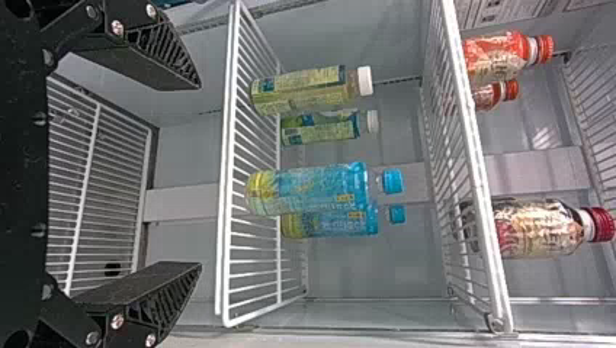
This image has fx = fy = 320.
Input: Camera-to-spot at <310, 276> range? A rough figure will do.
Output: ~67 cm
Input: How far away does the spot at <571, 296> sit from the point where this was shot? A rough figure will do.
Output: ~56 cm
Input: What distance is the spot at <593, 311> from the camera at? A rough figure will do.
Output: ~51 cm
Input: Of the spot at <581, 313> and the spot at <578, 142>, which has the smaller depth?
Output: the spot at <581, 313>
